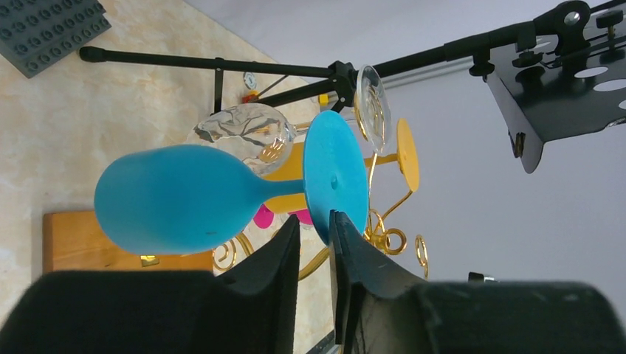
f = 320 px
The spot at pixel (463, 195) or the spot at pixel (111, 45): which one is farther away from the camera?
[A] the spot at pixel (463, 195)
[B] the spot at pixel (111, 45)
-> [A]
How far is it from the spot at pixel (463, 195) over to the spot at pixel (167, 84)?
[A] 13.7 in
[B] 29.5 in
-> [B]
What's the z-distance of the spot at pixel (43, 178) from the camera?
[A] 13.1 in
[B] 8.7 in
-> [A]
Nearer to camera: the spot at pixel (445, 164), or the spot at pixel (411, 32)?
[A] the spot at pixel (445, 164)
[B] the spot at pixel (411, 32)
-> [B]
Camera-wise, the spot at pixel (167, 84) or the spot at pixel (423, 97), which is closer?
[A] the spot at pixel (423, 97)
[B] the spot at pixel (167, 84)
-> [B]
Could you tell me how far apart the spot at pixel (423, 97) and the spot at pixel (43, 178) really are?
[A] 75.0 in
[B] 15.6 in
[C] 34.2 in
[D] 7.1 in
-> [C]
how far apart the spot at pixel (111, 45) and the spot at pixel (445, 164)
[A] 31.3 in
[B] 14.9 in
-> [A]
